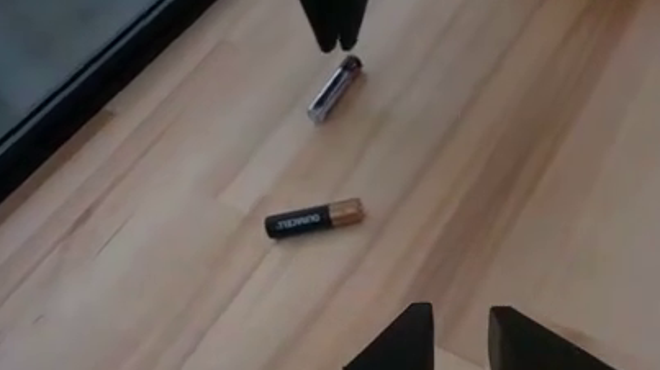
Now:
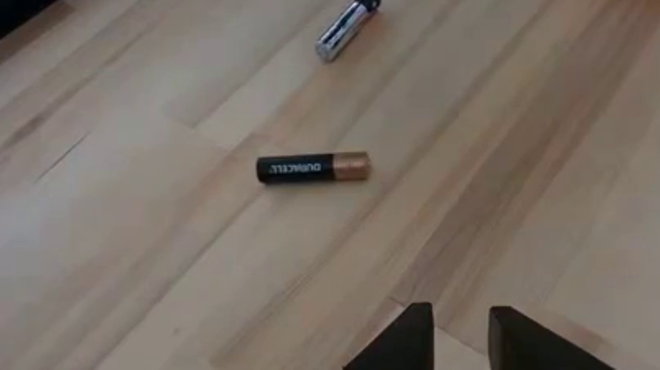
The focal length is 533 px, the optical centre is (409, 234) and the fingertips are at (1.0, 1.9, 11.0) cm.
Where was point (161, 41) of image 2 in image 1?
[184, 129]
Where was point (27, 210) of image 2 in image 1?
[86, 285]
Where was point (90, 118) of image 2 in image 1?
[132, 202]
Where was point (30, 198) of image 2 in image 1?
[88, 275]
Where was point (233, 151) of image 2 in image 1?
[249, 212]
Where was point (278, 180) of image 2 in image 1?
[285, 233]
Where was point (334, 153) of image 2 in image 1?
[330, 203]
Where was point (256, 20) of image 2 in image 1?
[259, 98]
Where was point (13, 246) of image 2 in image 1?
[77, 317]
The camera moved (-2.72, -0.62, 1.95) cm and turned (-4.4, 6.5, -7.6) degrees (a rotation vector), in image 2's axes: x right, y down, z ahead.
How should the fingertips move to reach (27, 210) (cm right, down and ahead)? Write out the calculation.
Same point in image 1: (86, 285)
Lens distortion: small
Corrected for the turn = (86, 285) rotated by (4.4, -6.5, 7.6) degrees = (-4, 196)
Disparity in x = -4 − 27 = -31 px
Pixels from centre = -4 − 409 = -413 px
Depth = (focal length × move right − pixels from centre × move ahead) / disparity = (533 × (-2.72) − (-413) × 1.95) / (-31) = (-1449.76 − (-805.35)) / (-31) = -644.41 / (-31) = 20.8 cm
Right of the camera ≈ -15.1 cm
Down from the camera ≈ -0.9 cm
Offset = (right, down, depth) − fingertips = (-15.1, -0.9, 20.8) − (1.0, 1.9, 11.0) = (-16.1, -2.8, 9.8) cm
Would closing now pinch that exact spot? no
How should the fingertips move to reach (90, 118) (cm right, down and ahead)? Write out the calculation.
Same point in image 1: (132, 202)
Lens distortion: small
Corrected for the turn = (132, 202) rotated by (4.4, -6.5, 7.6) degrees = (57, 113)
Disparity in x = 57 − 90 = -33 px
Pixels from centre = 57 − 409 = -352 px
Depth = (focal length × move right − pixels from centre × move ahead) / disparity = (533 × (-2.72) − (-352) × 1.95) / (-33) = (-1449.76 − (-686.4)) / (-33) = -763.36 / (-33) = 23.1 cm
Right of the camera ≈ -14.0 cm
Down from the camera ≈ -5.1 cm
Offset = (right, down, depth) − fingertips = (-14.0, -5.1, 23.1) − (1.0, 1.9, 11.0) = (-15.0, -7.0, 12.1) cm
Would closing now pinch that exact spot? no
